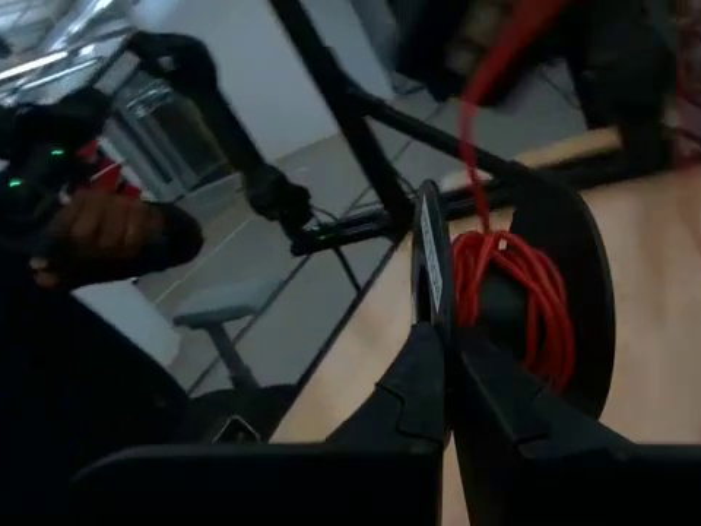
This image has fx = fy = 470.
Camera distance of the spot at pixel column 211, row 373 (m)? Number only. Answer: 2.65
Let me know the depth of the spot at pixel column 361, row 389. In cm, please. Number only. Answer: 50
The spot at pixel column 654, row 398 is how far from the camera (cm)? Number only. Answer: 31
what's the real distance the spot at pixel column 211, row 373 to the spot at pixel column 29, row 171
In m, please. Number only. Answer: 2.32
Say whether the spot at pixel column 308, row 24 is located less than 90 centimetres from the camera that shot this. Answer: Yes.
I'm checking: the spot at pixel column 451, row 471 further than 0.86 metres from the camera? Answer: No.
